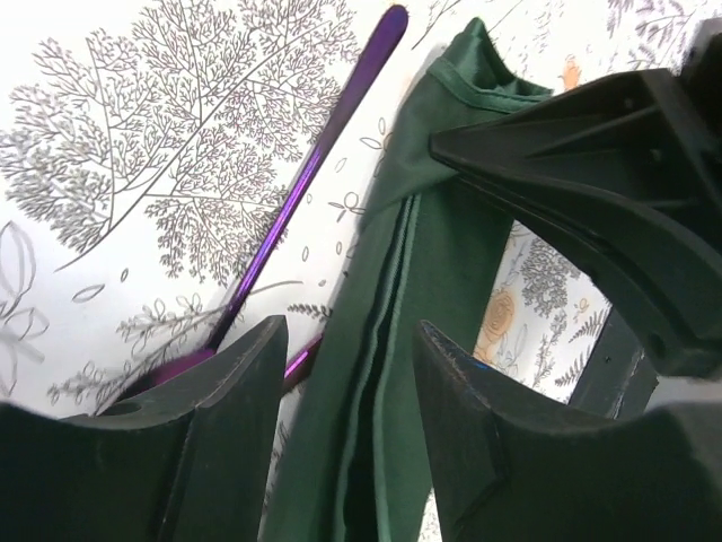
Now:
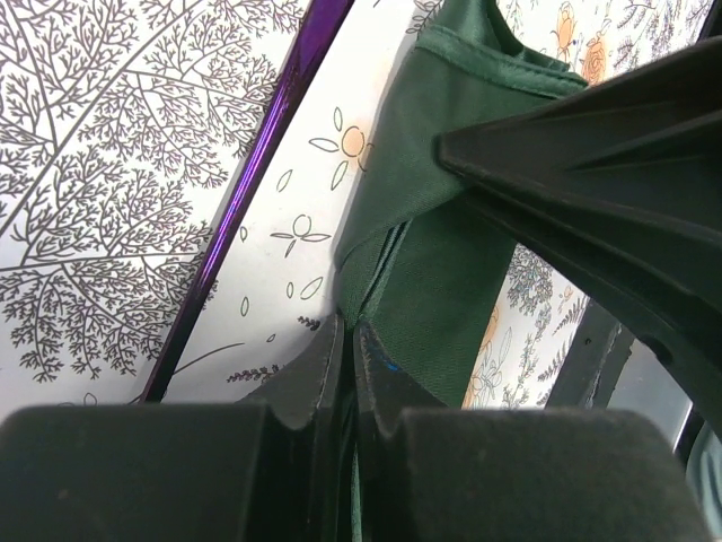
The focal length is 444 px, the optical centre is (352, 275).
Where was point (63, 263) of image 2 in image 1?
[194, 198]
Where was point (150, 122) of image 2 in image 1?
[257, 113]
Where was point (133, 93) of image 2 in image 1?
[249, 93]
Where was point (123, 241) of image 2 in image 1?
[231, 189]
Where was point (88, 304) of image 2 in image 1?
[204, 229]
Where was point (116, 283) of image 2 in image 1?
[223, 218]
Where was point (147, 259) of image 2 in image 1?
[244, 204]
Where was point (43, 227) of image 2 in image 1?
[186, 172]
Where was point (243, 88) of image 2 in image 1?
[317, 97]
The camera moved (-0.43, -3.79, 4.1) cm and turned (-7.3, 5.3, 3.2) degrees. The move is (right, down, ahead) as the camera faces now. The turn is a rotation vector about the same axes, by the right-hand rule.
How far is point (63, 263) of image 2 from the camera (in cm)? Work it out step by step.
In image 1: (194, 198)
Lens distortion: small
Corrected for the turn = (194, 198) rotated by (7.3, -5.3, -3.2) degrees = (134, 145)
Disparity in y = 145 - 263 = -118 px
Pixels from centre = 145 - 275 = -130 px
Depth = (focal length * move down - pixels from centre * move ahead) / disparity = (444 * (-3.79) - (-130) * 4.1) / (-118) = (-1682.76 - (-533)) / (-118) = -1149.76 / (-118) = 9.7 cm
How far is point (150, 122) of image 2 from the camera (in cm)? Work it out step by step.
In image 1: (257, 113)
Lens distortion: small
Corrected for the turn = (257, 113) rotated by (7.3, -5.3, -3.2) degrees = (195, 47)
Disparity in y = 47 - 122 = -75 px
Pixels from centre = 47 - 275 = -228 px
Depth = (focal length * move down - pixels from centre * move ahead) / disparity = (444 * (-3.79) - (-228) * 4.1) / (-75) = (-1682.76 - (-934.8)) / (-75) = -747.96 / (-75) = 10.0 cm
